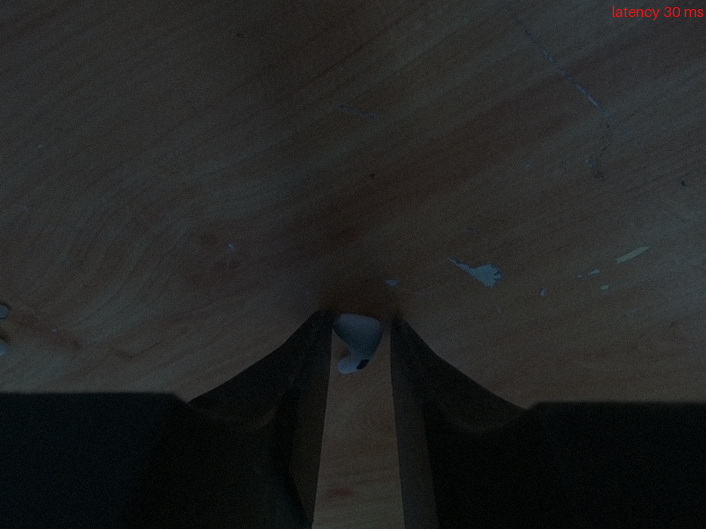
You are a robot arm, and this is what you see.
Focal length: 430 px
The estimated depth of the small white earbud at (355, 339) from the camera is 151 mm.
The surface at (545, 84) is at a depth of 96 mm.
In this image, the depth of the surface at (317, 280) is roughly 140 mm.
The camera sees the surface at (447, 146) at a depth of 107 mm.
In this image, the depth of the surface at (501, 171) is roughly 110 mm.
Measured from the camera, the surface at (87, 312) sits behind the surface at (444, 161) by 50 mm.
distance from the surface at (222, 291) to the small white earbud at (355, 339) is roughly 49 mm
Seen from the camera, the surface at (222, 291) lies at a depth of 146 mm.
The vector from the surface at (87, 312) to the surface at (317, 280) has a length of 91 mm.
